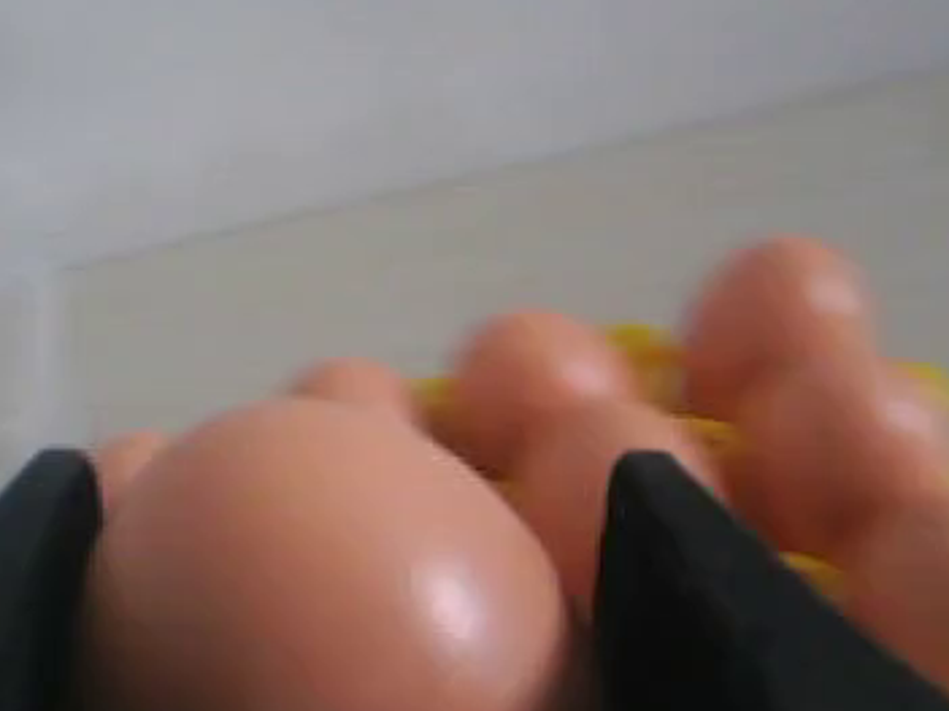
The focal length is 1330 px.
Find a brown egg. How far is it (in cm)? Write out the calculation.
Location: (785, 301)
Opposite edges: (682, 362), (858, 272)
Span in pixels = sqrt((858 - 682)^2 + (362 - 272)^2) = 198 px
True span ≈ 4.5 cm
Depth = focal length * true span / span in pixels = 1330 * 4.5 / 198 = 30.2 cm
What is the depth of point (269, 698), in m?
0.09
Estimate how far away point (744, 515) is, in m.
0.25
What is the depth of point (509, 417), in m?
0.28
